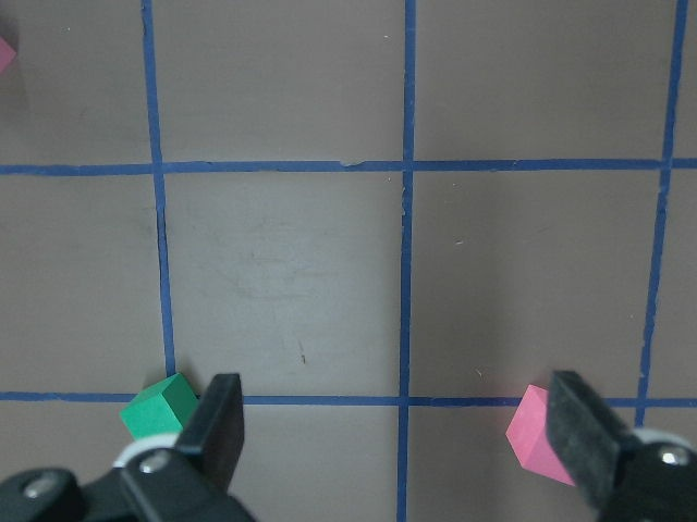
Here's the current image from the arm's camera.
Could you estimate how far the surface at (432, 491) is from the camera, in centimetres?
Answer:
53.5 cm
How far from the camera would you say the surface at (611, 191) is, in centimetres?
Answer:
47.6 cm
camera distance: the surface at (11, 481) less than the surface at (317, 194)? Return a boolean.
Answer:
True
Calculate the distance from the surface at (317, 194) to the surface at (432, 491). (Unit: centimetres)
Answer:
33.2 cm
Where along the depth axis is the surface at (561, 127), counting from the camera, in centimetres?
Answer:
46.7 cm
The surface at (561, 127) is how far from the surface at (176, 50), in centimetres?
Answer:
35.9 cm
